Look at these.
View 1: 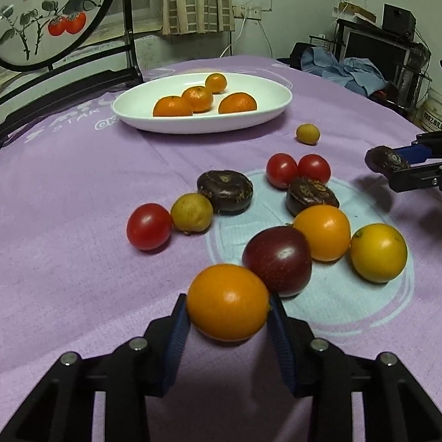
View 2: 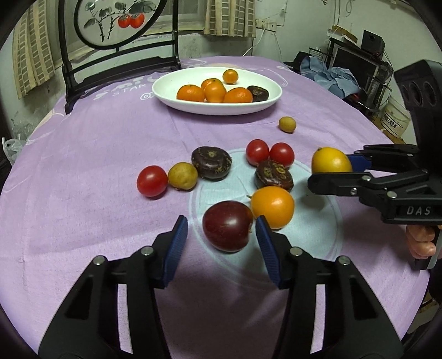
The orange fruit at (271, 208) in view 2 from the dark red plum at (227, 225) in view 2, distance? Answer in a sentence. A straight line from the orange fruit at (271, 208) in view 2 to the dark red plum at (227, 225) in view 2 would be 3.8 centimetres long.
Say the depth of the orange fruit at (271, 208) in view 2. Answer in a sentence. The orange fruit at (271, 208) in view 2 is at a depth of 12.5 centimetres.
